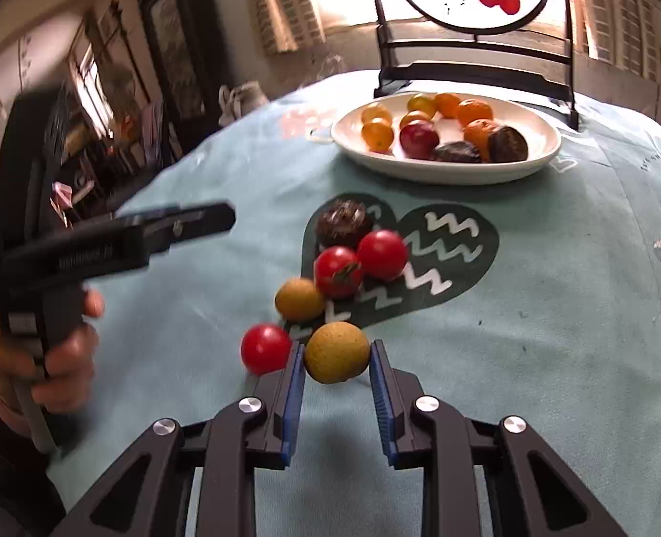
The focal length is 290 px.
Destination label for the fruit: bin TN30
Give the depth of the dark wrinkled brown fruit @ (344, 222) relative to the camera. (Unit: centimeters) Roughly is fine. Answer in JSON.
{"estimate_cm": 20}
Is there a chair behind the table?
Yes, there is.
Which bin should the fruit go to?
Bin TN30
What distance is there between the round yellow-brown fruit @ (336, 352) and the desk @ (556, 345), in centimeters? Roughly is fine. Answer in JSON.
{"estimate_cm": 12}
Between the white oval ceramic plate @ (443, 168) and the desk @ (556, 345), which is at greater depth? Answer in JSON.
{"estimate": "white oval ceramic plate"}
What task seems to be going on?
Moving small fruits onto a plate
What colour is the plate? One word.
White
